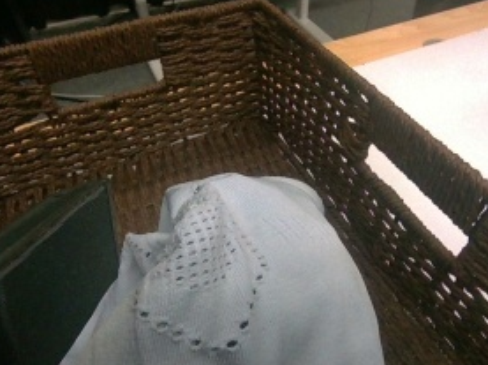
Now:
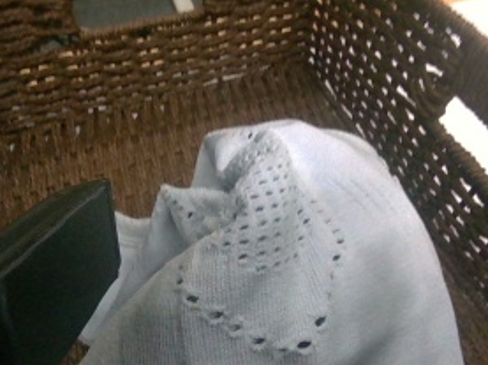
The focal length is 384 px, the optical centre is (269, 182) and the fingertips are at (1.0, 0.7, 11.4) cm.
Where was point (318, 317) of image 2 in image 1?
[242, 322]
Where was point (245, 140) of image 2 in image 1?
[192, 192]
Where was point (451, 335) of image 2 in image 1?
[371, 338]
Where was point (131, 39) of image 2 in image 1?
[103, 111]
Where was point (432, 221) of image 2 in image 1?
[373, 247]
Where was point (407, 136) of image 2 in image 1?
[344, 177]
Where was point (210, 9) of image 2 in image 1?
[170, 82]
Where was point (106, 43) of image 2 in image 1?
[81, 116]
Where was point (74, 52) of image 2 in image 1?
[53, 126]
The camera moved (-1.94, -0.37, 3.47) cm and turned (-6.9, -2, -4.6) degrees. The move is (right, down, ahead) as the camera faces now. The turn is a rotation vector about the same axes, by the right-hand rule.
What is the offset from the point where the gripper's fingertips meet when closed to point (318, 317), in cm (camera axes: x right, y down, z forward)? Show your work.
Match in image 1: (242, 322)
Lens distortion: small
With the camera's turn undone = (242, 322) rotated by (6.9, 2, 4.6) degrees = (247, 269)
Disparity in x = 247 - 318 = -71 px
Pixels from centre = 247 - 269 = -22 px
Depth = (focal length * move right - pixels from centre * move ahead) / disparity = (384 * (-1.94) - (-22) * 3.47) / (-71) = (-744.96 - (-76.34)) / (-71) = -668.62 / (-71) = 9.4 cm
Right of the camera = (x - centre x) * depth / focal length = (318 - 269) * 9.4 / 384 = 1.2 cm
Down from the camera = (y - centre y) * depth / focal length = (317 - 182) * 9.4 / 384 = 3.3 cm
From the fingertips = (right, down, depth) - fingertips = (1.2, 3.3, 9.4) - (1.0, 0.7, 11.4) = (0.2, 2.6, -2.0) cm
Between the fingers? no
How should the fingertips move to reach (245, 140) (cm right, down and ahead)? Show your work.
Match in image 1: (192, 192)
Lens distortion: small
With the camera's turn undone = (192, 192) rotated by (6.9, 2, 4.6) degrees = (207, 140)
Disparity in x = 207 - 245 = -38 px
Pixels from centre = 207 - 269 = -62 px
Depth = (focal length * move right - pixels from centre * move ahead) / disparity = (384 * (-1.94) - (-62) * 3.47) / (-38) = (-744.96 - (-215.14)) / (-38) = -529.82 / (-38) = 13.9 cm
Right of the camera = (x - centre x) * depth / focal length = (245 - 269) * 13.9 / 384 = -0.9 cm
Down from the camera = (y - centre y) * depth / focal length = (140 - 182) * 13.9 / 384 = -1.5 cm
From the fingertips = (right, down, depth) - fingertips = (-0.9, -1.5, 13.9) - (1.0, 0.7, 11.4) = (-1.9, -2.2, 2.5) cm
Between the fingers? no
